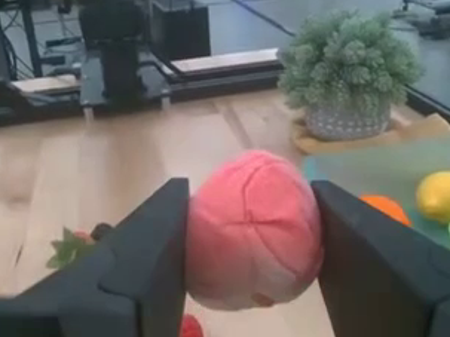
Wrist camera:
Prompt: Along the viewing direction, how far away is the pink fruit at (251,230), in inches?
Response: 3.5 in

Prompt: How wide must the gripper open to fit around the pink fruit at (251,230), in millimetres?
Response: 26 mm

